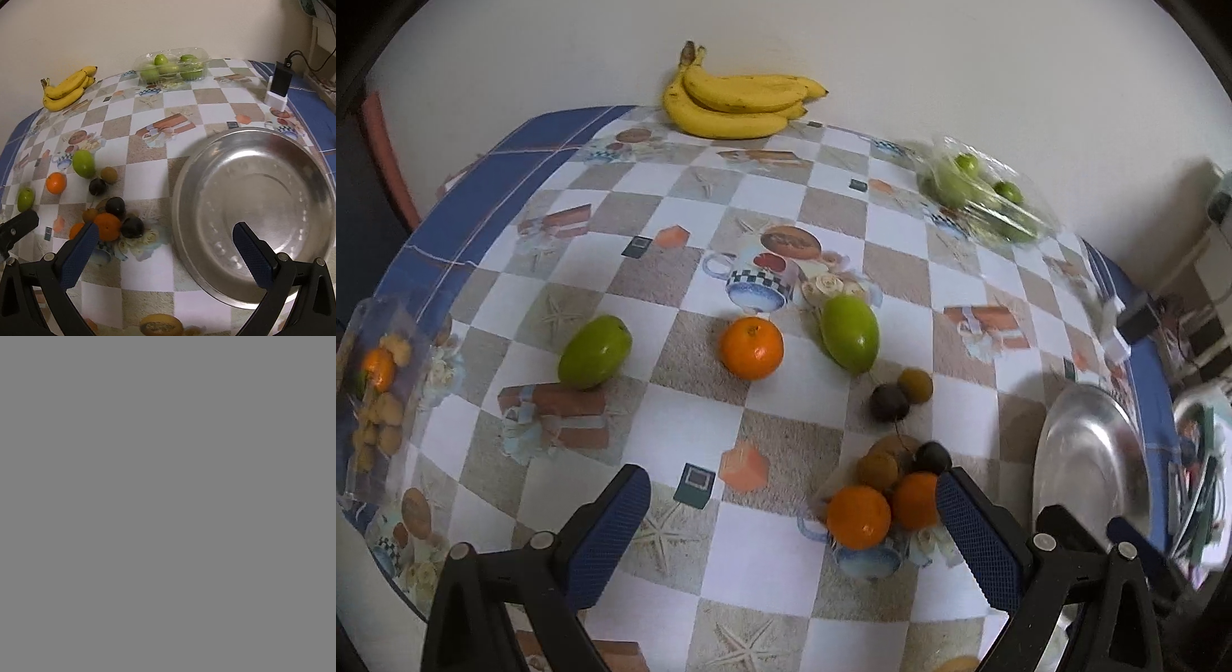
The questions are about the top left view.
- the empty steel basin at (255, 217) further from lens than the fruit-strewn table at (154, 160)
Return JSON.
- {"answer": false}
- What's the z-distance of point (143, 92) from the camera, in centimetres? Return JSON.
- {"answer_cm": 34.4}
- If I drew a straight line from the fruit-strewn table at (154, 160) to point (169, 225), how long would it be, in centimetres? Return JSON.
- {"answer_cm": 10.0}
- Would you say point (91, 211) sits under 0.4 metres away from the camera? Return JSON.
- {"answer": true}
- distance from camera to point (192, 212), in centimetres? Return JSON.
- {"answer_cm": 18.1}
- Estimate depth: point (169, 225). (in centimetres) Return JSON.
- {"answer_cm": 18.6}
